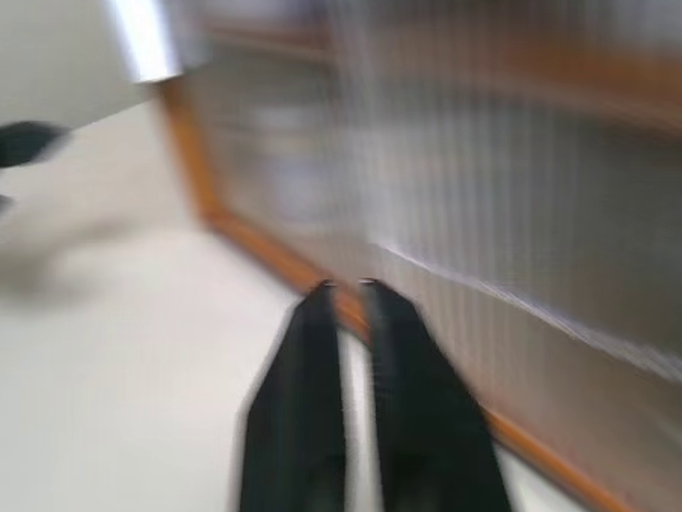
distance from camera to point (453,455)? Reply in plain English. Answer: The camera's distance to point (453,455) comes out to 74 millimetres.
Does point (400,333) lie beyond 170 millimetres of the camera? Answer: no
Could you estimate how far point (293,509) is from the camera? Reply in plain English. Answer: The estimated depth of point (293,509) from the camera is 69 millimetres.
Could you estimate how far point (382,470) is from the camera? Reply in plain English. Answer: Measured from the camera, point (382,470) is 78 millimetres away.
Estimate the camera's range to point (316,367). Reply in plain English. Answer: In this image, the depth of point (316,367) is roughly 86 millimetres.
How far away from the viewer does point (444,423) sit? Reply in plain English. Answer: Point (444,423) appears at a camera distance of 78 millimetres.
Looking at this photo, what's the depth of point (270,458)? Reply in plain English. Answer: Judging by eye, point (270,458) is 75 millimetres from the camera.
